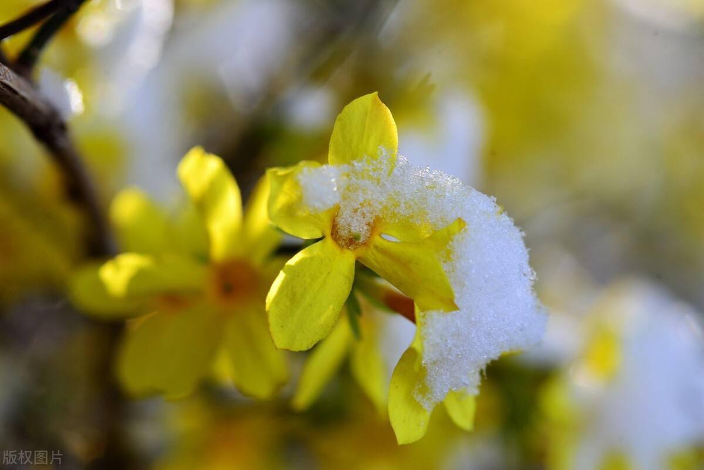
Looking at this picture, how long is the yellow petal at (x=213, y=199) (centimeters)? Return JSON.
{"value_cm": 1.2}
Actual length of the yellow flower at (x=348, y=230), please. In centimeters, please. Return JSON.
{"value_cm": 2.2}
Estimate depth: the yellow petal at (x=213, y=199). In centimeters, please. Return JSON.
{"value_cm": 10.0}
